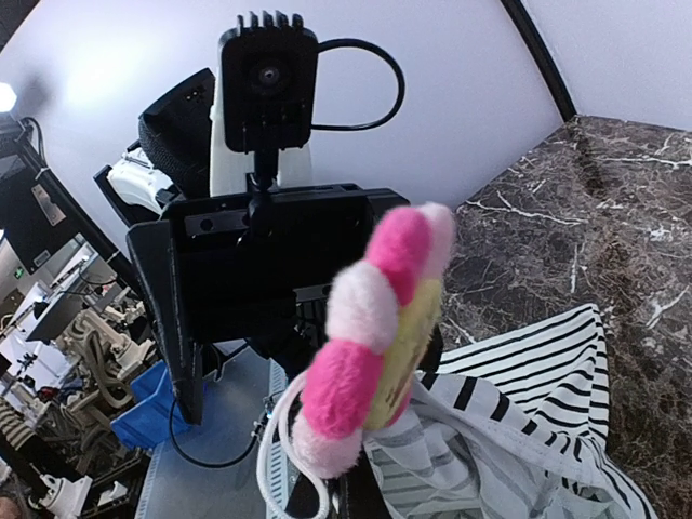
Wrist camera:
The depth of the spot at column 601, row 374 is 275 mm.
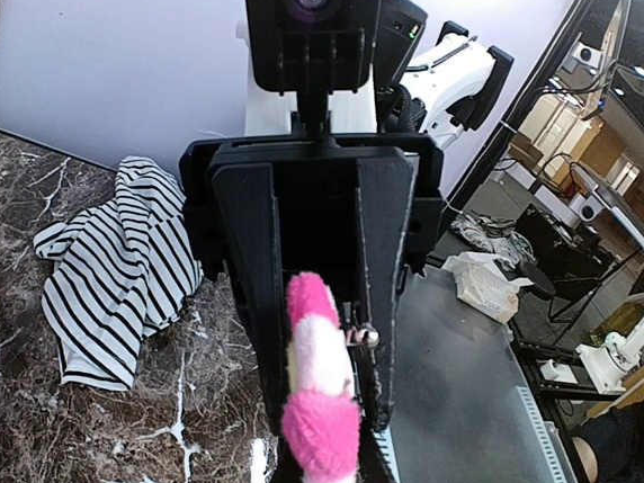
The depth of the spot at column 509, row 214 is 4017 mm.
